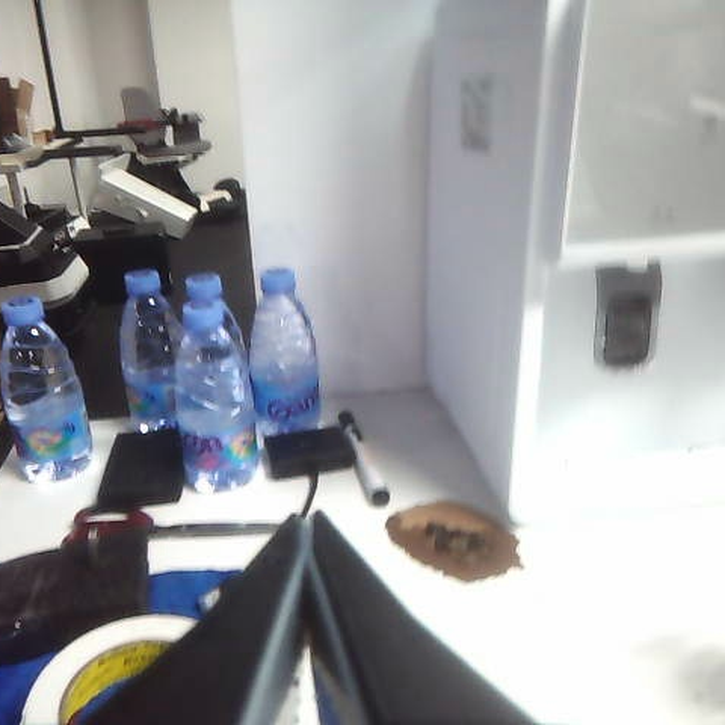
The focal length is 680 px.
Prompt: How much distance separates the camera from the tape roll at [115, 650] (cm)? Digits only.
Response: 39.2

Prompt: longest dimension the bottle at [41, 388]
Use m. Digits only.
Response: 0.168

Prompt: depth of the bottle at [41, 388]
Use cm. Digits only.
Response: 61.5

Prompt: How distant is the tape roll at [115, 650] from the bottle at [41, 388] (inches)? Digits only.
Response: 11.5

